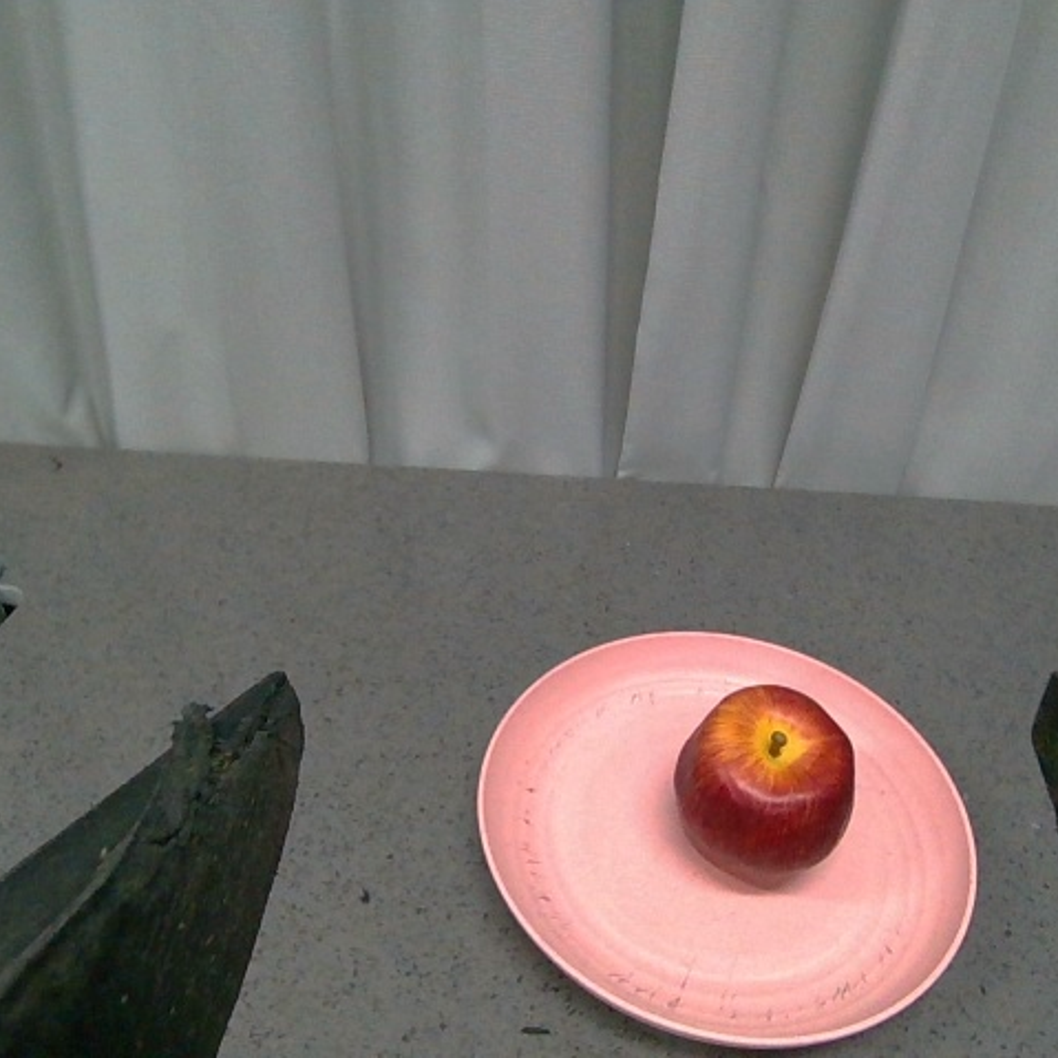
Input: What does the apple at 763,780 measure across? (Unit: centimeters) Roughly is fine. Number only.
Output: 8
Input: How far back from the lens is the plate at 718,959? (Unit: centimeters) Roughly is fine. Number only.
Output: 37
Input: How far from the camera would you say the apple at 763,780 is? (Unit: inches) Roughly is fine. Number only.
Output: 14
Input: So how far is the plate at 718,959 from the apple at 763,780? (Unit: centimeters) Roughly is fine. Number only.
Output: 8
